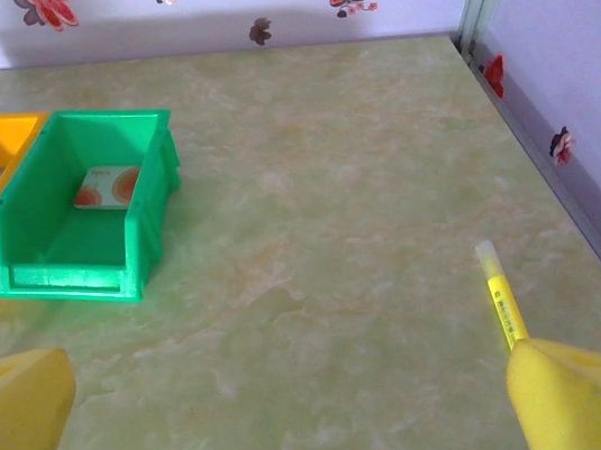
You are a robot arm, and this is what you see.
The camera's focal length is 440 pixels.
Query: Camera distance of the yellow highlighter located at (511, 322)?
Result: 33.5 cm
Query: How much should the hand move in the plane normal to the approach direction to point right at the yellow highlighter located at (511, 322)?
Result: 17.6 cm right, 15.8 cm down
